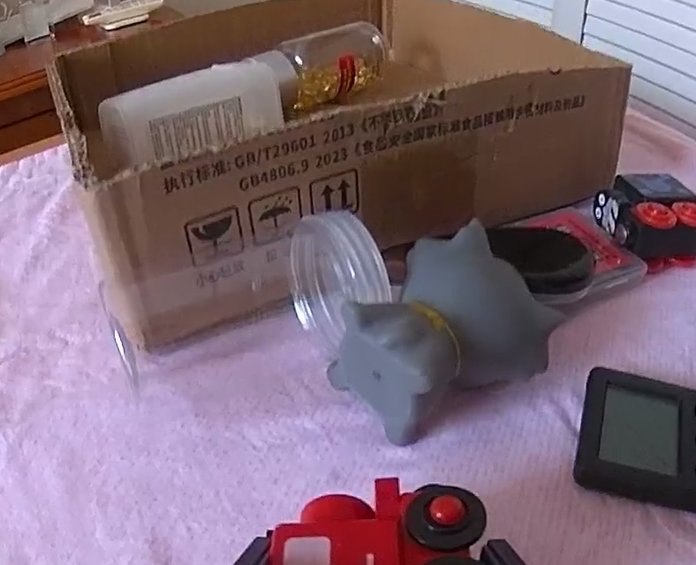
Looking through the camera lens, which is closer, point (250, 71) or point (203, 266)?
point (203, 266)

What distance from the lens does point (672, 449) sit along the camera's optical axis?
191mm

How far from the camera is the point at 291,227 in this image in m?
0.25

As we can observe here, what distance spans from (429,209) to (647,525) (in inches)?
6.14

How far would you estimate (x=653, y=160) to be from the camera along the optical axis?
0.38m

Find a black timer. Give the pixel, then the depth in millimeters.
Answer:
(672, 444), 193 millimeters

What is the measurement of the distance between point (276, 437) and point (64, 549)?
0.08m

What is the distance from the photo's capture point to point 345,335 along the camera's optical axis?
0.20 meters

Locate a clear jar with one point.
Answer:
[326,278]

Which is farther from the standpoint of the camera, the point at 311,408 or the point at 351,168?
the point at 351,168

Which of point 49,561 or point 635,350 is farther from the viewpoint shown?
point 635,350

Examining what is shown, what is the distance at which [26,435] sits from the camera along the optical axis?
0.22m

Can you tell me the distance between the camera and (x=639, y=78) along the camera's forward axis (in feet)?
2.14

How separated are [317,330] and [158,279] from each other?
62 mm

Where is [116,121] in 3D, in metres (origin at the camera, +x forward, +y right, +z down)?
(0.311, -0.116, -0.084)

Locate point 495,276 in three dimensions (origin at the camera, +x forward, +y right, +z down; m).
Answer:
(0.216, 0.049, -0.003)

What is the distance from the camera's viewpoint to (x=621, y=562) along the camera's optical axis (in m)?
0.17

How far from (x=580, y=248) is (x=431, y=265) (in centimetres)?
8.0

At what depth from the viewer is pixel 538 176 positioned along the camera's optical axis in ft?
0.98
